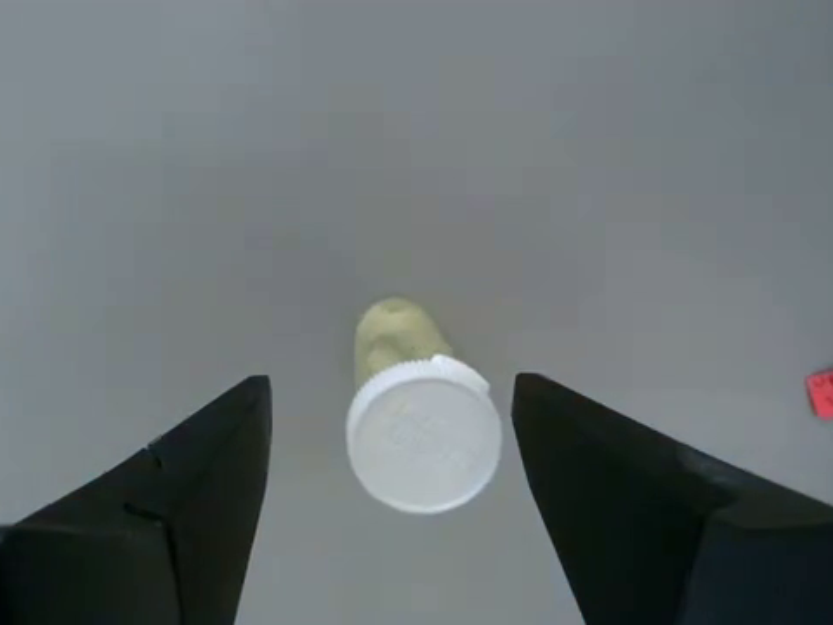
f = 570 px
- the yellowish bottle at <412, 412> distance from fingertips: 1.6 cm
